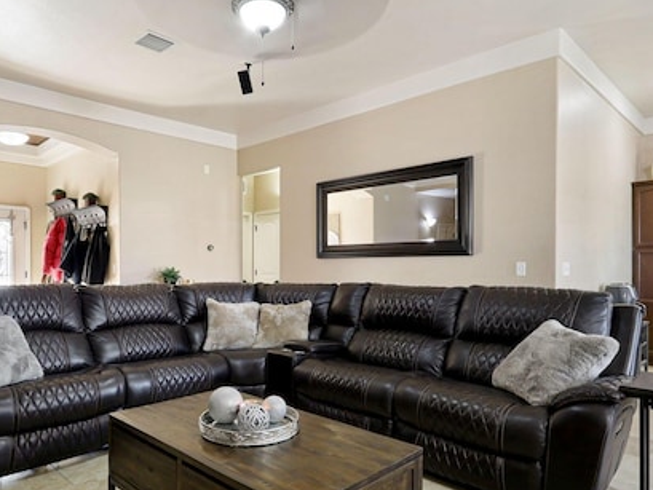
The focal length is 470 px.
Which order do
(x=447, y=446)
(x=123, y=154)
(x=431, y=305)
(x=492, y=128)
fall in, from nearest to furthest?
(x=447, y=446)
(x=431, y=305)
(x=492, y=128)
(x=123, y=154)

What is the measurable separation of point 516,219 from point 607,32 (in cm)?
157

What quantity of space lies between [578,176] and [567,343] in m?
2.34

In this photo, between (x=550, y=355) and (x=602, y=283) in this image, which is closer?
(x=550, y=355)

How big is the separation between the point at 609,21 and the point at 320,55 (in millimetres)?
2184

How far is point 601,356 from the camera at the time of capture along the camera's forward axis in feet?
7.74

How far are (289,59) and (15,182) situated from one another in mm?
5493

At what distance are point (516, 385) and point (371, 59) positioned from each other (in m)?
3.04

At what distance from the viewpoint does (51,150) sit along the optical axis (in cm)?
705

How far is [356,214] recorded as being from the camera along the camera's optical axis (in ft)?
17.1

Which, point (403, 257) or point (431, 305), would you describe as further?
point (403, 257)

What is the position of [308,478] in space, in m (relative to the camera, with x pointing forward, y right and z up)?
(1.47, -0.06, -0.75)

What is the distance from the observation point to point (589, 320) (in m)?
2.66

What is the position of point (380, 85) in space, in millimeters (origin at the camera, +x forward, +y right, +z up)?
(4948, 528, 1598)

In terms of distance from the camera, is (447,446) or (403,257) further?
(403,257)

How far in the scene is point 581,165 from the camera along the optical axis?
4384 millimetres

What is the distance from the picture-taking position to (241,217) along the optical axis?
6629 millimetres

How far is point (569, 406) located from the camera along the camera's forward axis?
2.11 meters

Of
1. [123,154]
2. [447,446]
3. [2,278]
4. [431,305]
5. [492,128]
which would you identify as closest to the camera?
[447,446]

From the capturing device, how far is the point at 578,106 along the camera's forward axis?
4.28 metres

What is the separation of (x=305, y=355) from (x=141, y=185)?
331 centimetres

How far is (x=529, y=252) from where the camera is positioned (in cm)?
399

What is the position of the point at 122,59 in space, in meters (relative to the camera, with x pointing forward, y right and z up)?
(4.14, -1.81, 1.62)
